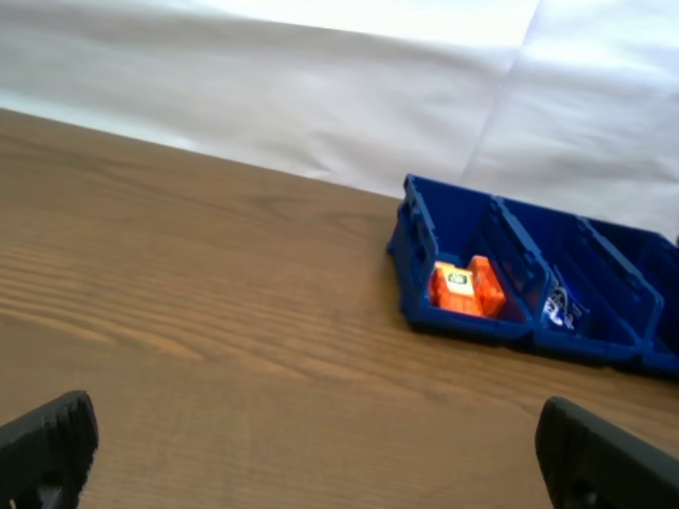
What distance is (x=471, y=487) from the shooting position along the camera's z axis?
28.6 cm

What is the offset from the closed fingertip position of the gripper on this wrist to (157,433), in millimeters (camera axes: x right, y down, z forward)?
(-99, 68, 161)

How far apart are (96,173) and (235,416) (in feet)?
1.113

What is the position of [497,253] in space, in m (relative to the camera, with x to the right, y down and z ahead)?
(0.149, -0.001, 0.448)

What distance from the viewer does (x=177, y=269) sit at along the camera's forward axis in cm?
38.4

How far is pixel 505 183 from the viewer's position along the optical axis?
61.3 cm

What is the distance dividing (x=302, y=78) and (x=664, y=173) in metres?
0.476

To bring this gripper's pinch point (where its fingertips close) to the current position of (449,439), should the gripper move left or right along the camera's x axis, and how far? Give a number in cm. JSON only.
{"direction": "right", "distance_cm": 8.0}

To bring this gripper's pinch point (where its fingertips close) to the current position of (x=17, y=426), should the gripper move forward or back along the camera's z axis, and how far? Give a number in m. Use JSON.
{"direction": "back", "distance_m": 0.020}

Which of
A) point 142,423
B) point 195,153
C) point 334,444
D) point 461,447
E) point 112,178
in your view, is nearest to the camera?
point 142,423

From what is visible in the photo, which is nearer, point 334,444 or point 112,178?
point 334,444

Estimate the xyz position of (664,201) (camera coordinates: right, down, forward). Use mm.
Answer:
(428, -70, 635)

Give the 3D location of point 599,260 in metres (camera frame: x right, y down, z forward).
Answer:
(0.249, 0.006, 0.458)

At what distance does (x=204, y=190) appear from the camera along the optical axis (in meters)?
0.511

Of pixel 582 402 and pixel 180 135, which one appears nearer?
pixel 582 402

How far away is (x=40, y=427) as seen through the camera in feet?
0.260

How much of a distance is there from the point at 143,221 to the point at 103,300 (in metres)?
0.118

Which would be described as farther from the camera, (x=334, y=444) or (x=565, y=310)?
(x=565, y=310)

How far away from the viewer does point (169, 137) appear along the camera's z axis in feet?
1.887

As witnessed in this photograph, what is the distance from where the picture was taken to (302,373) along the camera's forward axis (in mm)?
326

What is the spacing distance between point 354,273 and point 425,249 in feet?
0.287

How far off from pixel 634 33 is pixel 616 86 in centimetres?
5.6

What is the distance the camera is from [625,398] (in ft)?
1.312

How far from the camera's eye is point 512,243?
0.425 meters

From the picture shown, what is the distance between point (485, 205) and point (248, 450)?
342mm

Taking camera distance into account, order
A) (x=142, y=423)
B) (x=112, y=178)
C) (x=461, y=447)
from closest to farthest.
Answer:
(x=142, y=423) < (x=461, y=447) < (x=112, y=178)

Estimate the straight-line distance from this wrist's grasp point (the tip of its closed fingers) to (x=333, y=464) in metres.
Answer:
0.199
